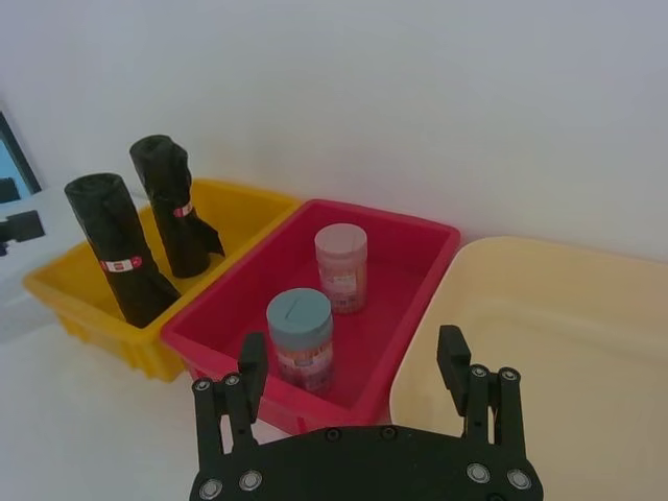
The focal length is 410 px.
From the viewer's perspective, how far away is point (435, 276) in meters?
0.35

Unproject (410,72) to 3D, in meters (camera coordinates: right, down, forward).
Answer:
(0.067, -0.158, 0.363)

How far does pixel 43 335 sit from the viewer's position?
1.360 feet

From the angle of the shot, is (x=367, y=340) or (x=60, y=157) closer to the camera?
(x=367, y=340)

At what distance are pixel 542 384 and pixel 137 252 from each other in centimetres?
36.8

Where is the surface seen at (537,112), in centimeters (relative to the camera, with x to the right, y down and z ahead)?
(16.4, -11.2, 33.1)

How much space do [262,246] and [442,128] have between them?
20.4 centimetres

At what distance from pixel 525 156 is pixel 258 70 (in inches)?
11.16

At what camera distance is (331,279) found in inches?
15.28

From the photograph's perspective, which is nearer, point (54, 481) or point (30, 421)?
point (54, 481)

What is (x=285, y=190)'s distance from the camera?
511 mm

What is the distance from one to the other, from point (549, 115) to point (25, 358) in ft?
1.72

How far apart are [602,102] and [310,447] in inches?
12.96

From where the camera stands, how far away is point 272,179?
1.678ft

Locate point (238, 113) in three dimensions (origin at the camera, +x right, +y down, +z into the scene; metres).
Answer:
(-0.114, -0.161, 0.481)

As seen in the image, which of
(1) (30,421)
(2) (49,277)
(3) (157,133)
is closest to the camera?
(1) (30,421)

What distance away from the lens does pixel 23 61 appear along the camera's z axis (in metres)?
0.62

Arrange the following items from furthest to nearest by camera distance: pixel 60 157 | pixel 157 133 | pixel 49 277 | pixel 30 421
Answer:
pixel 60 157 > pixel 157 133 > pixel 49 277 > pixel 30 421

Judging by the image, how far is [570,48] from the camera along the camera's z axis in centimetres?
29.7

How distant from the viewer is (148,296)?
1.280 feet

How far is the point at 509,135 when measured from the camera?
0.35 m

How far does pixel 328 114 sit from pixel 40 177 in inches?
27.30
